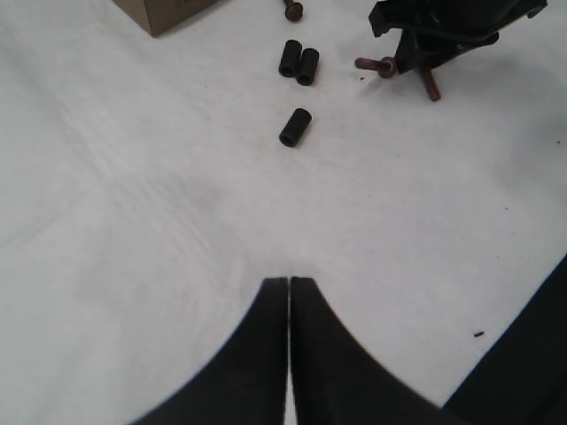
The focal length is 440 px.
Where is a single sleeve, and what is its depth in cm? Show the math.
Position in the image: (294, 127)
Edge pixels: (285, 144), (306, 110)
Size in the image = √((306 − 285)² + (144 − 110)²) = 40 px
Physical size ≈ 3.7 cm
Depth = focal length × physical size / size in the image = 440 × 3.7 / 40 = 40.7 cm
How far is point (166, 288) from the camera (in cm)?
34.6
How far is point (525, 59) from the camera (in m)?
0.484
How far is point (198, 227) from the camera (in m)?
0.369
